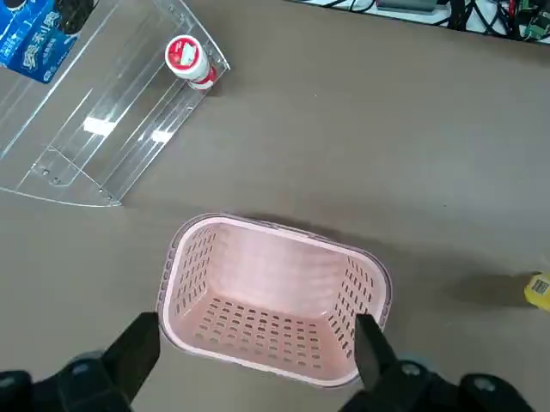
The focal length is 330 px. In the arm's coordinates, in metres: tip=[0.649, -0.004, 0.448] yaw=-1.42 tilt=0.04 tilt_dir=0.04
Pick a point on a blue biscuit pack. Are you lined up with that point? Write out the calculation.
Blue biscuit pack: pixel (40, 29)
Where the gripper would land: (272, 231)
Offset right in the image ≈ -0.232 m
Offset up in the image ≈ 0.222 m
Image right, in the arm's axes = (cos(yaw), sin(yaw)) = (cos(-1.42), sin(-1.42)) = (0.150, -0.989)
Image up, in the arm's axes = (-sin(yaw), cos(yaw)) = (0.989, 0.150)
Move = offset right * image right + offset up * image up = -0.232 * (0.150, -0.989) + 0.222 * (0.989, 0.150) = (0.185, 0.263) m
Target = tip + move = (0.649, -0.004) + (0.185, 0.263) = (0.834, 0.259) m
Length of the move = sqrt(0.185^2 + 0.263^2) = 0.322 m
Lined up (within 0.02 m)? 0.322 >= 0.02, so no
